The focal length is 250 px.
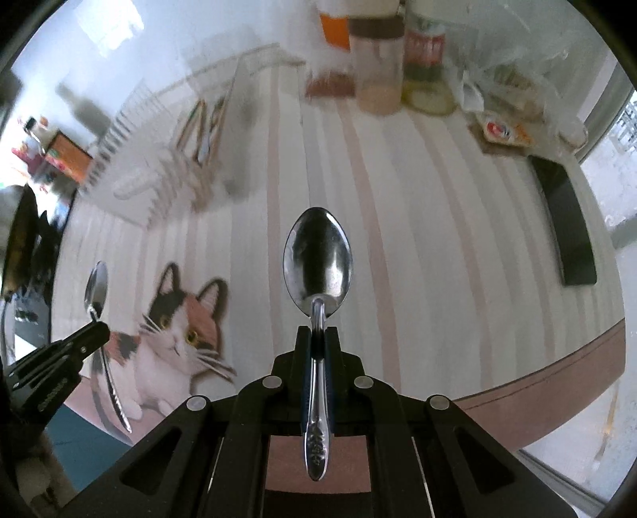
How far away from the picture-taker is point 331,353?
0.309ft

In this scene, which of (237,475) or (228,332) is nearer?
(237,475)

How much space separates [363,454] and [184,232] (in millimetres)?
279

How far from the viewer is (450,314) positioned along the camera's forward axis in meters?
0.17

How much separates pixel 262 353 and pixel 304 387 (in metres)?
0.13

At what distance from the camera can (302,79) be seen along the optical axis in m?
0.28

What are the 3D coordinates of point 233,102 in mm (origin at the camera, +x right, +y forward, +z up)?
(-128, 296, 258)

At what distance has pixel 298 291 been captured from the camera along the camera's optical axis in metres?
0.13

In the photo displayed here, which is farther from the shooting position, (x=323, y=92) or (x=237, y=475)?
(x=323, y=92)

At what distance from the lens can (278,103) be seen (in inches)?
10.80

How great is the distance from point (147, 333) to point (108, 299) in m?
0.11

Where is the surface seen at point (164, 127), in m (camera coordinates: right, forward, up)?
(-0.274, 0.323, 0.257)

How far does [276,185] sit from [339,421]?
221 millimetres

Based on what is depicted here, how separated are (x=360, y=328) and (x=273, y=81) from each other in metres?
0.37

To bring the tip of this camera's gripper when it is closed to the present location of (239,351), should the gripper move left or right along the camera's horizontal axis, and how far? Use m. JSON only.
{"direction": "left", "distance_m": 0.069}

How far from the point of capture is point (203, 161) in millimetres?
268

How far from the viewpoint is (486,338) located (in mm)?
163

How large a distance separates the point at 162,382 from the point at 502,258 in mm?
355

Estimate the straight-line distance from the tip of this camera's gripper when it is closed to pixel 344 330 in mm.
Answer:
62

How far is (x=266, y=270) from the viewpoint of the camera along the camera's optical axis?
0.695ft

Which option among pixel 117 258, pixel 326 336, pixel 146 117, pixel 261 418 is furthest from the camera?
pixel 146 117

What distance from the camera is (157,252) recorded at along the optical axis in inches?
9.66

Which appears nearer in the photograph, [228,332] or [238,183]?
[228,332]

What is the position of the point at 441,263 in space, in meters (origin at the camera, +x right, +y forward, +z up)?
(0.104, 0.187, 0.006)

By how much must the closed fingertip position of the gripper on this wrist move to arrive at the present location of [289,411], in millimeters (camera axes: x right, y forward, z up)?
(-10, -61, -8)

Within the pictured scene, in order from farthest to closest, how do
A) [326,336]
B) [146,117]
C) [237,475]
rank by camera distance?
[146,117], [326,336], [237,475]

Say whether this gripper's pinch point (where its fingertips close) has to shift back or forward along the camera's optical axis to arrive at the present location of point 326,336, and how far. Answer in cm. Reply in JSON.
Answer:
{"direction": "back", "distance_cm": 2.0}
